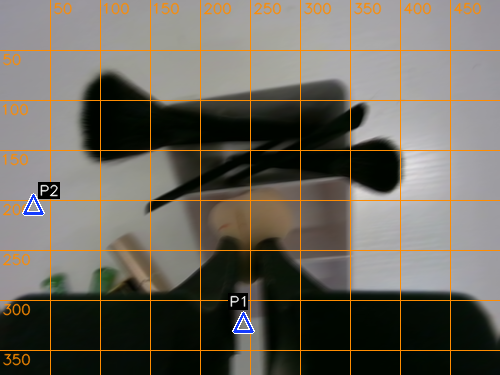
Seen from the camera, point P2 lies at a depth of 314 millimeters.
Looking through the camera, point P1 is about 295 millimeters away.
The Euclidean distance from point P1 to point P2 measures 246 millimeters.
